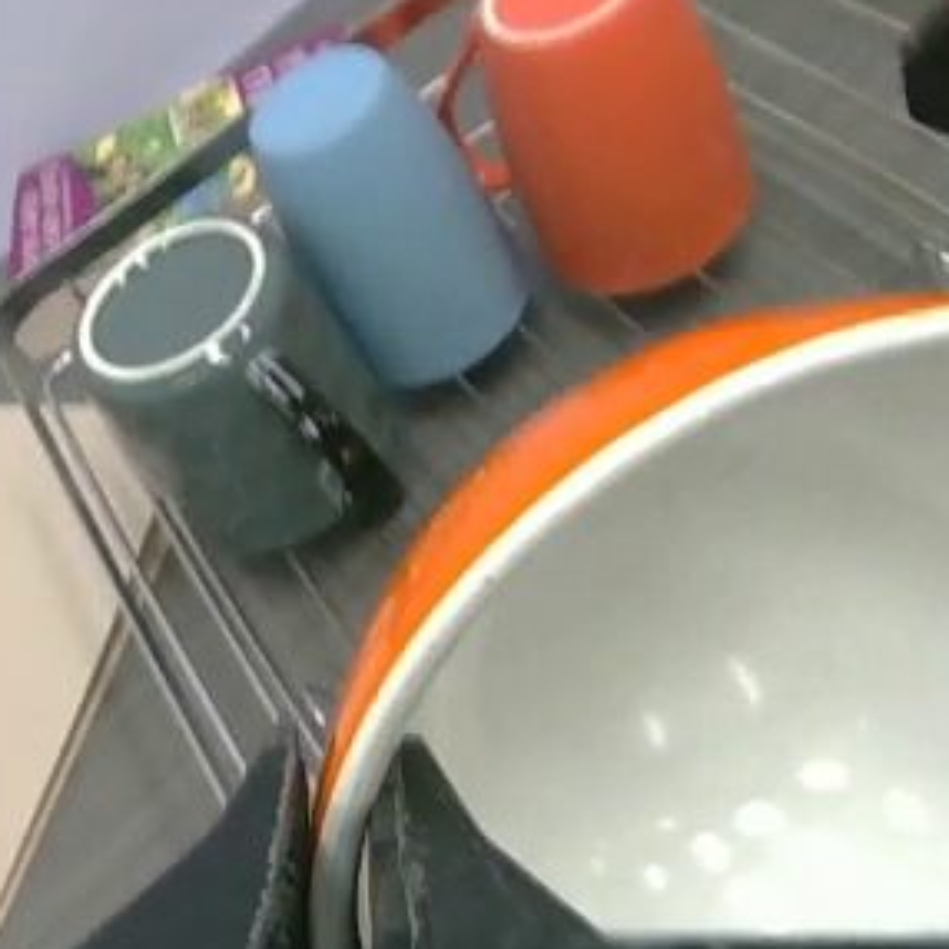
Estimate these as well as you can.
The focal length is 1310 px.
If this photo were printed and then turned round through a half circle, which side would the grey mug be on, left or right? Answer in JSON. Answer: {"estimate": "right"}
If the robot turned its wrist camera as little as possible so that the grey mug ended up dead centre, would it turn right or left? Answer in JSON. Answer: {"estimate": "left"}
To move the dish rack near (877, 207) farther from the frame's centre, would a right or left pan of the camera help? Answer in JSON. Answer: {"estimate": "left"}
